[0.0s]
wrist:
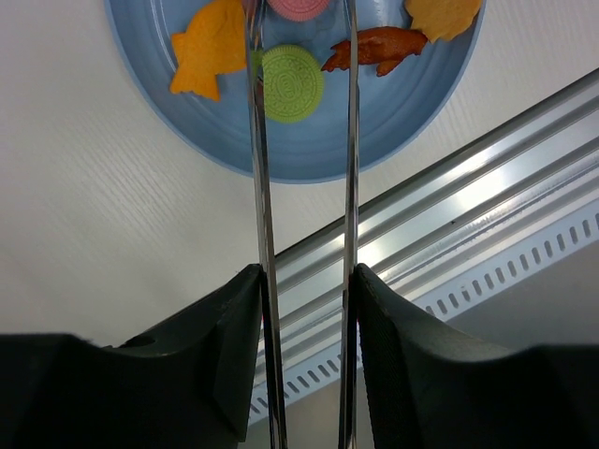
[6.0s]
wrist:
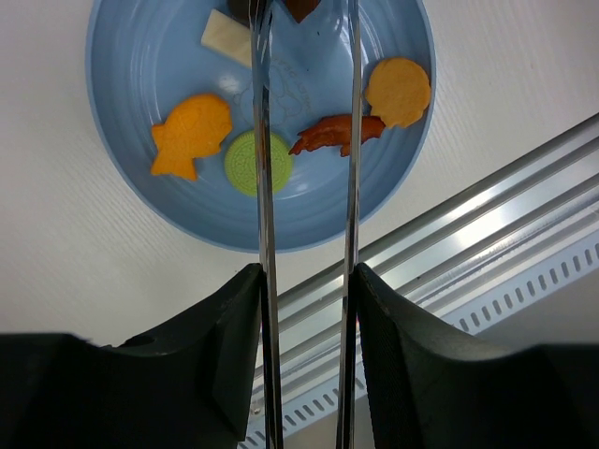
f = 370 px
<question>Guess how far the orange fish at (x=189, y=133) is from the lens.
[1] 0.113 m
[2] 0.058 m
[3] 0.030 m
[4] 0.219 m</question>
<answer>4</answer>
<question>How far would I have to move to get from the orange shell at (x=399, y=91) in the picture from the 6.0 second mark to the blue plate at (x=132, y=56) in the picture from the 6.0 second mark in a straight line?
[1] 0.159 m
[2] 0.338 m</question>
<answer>1</answer>
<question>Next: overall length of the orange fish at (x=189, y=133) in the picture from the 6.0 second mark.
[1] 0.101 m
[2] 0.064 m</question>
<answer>2</answer>
